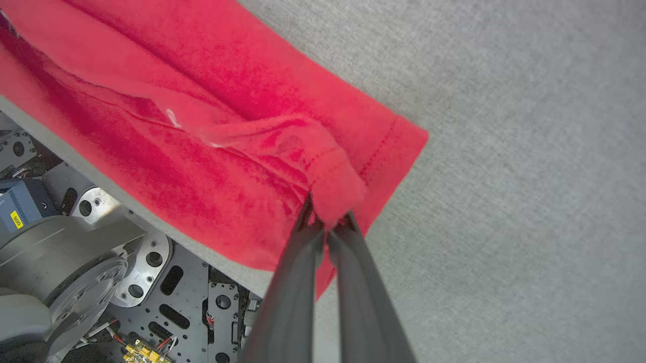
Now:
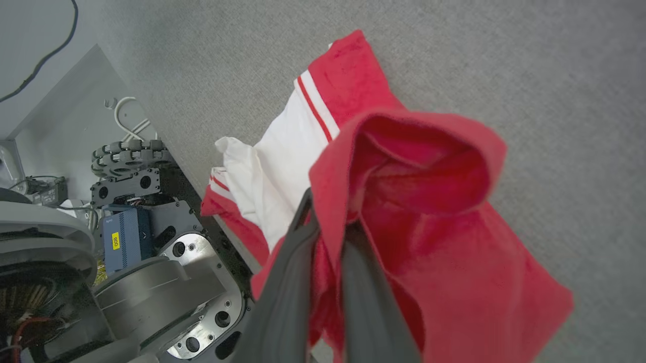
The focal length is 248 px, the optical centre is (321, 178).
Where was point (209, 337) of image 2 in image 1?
[147, 279]
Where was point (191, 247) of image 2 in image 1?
[96, 202]
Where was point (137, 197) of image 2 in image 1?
[20, 168]
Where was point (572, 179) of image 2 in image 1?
out of view
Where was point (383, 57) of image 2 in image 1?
out of view
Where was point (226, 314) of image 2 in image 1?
[157, 254]
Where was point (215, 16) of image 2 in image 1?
out of view
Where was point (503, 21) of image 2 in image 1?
out of view
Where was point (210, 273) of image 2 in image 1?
[122, 219]
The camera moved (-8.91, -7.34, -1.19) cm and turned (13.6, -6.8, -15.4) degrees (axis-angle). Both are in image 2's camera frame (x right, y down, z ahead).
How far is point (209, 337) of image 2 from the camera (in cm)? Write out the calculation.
Match in image 1: (147, 279)
Lens distortion: small
With the camera's turn undone = (147, 279) rotated by (-13.6, 6.8, 15.4) degrees = (144, 293)
Shift in x = 144 − 209 = -65 px
Pixels from centre = 144 − 321 = -177 px
Depth = (focal length × move right − pixels from centre × move ahead) ÷ shift = (248 × (-8.91) − (-177) × (-1.19)) ÷ (-65) = (-2209.68 − 210.63) ÷ (-65) = -2420.31 ÷ (-65) = 37.2 cm
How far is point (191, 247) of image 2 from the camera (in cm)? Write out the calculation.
Match in image 1: (96, 202)
Lens distortion: too large to triangulate
Depth ≈ 40.3 cm
